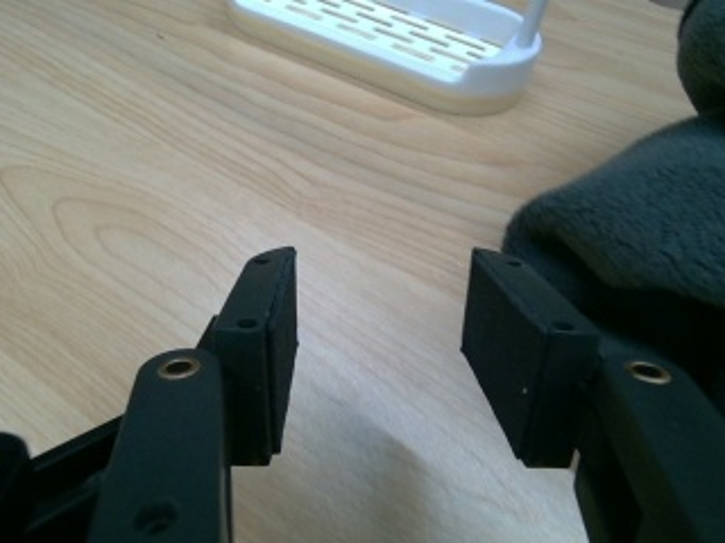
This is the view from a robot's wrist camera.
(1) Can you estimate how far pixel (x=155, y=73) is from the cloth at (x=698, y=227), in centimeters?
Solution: approx. 22.1 cm
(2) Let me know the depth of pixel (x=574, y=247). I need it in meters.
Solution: approx. 0.132 m
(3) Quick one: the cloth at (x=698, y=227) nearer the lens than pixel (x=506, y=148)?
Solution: yes
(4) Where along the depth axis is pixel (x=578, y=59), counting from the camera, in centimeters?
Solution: approx. 27.3 cm
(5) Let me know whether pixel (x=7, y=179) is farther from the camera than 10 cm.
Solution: yes
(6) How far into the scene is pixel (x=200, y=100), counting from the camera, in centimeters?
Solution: approx. 21.4 cm
